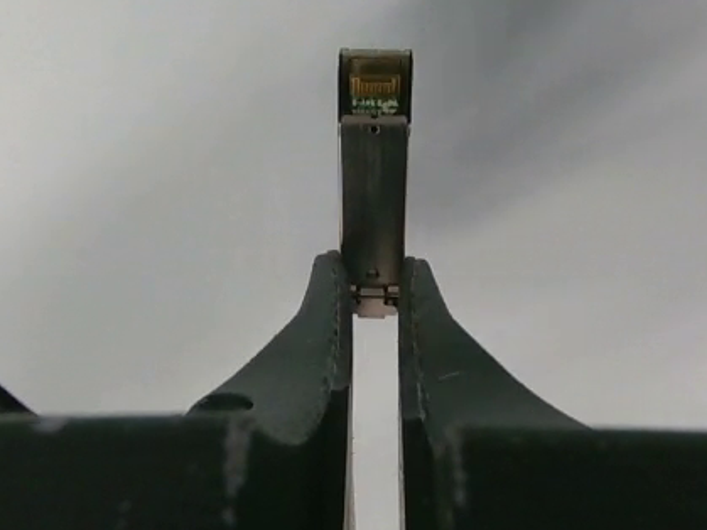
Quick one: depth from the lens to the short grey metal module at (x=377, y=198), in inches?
Somewhere near 5.0 inches.
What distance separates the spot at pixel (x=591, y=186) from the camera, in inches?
7.1 inches from the camera.
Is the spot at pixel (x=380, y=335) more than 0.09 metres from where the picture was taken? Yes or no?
Yes.
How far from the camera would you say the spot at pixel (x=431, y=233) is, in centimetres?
Estimated at 19.1 centimetres.
